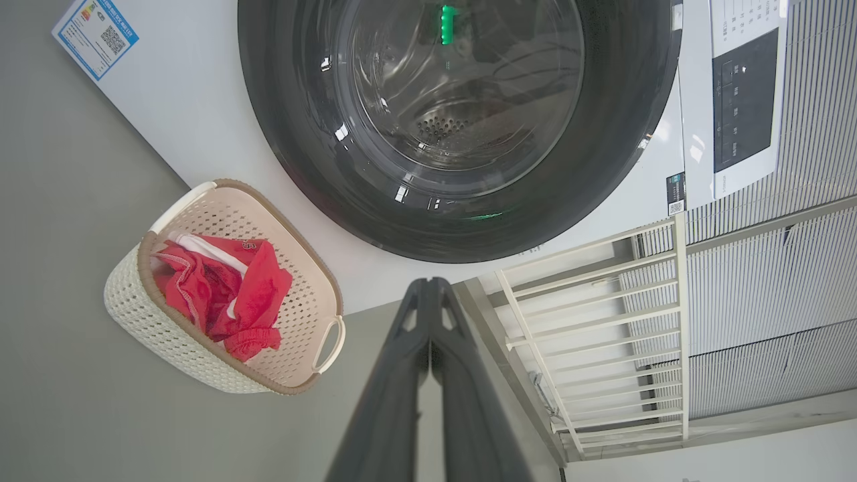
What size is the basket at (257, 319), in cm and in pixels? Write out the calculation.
True size ≈ 28.9 cm
Opposite edges: (152, 226), (319, 374)
Size in pixels = √((319 - 152)² + (374 - 226)²) = 223 px
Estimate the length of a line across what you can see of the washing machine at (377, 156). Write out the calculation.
True size ≈ 88.6 cm
Opposite edges: (161, 156), (775, 156)
Size in pixels = 775 - 161 = 614 px
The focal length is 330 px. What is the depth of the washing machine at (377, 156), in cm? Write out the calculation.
Distance from the camera = focal length × true size / size in pixels = 330 × 88.6 / 614 = 47.6 cm
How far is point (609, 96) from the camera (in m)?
0.366
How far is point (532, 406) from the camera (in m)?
2.210
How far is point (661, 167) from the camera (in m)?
0.436
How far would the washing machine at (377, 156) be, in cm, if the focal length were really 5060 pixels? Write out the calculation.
Distance from the camera = focal length × true size / size in pixels = 5060 × 88.6 / 614 = 730.2 cm
